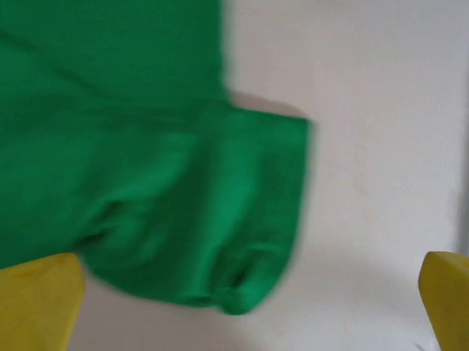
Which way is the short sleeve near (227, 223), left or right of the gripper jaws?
Left!
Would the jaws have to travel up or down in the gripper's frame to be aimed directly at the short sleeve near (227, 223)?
Down
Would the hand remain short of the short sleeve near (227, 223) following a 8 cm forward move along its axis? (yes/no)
yes
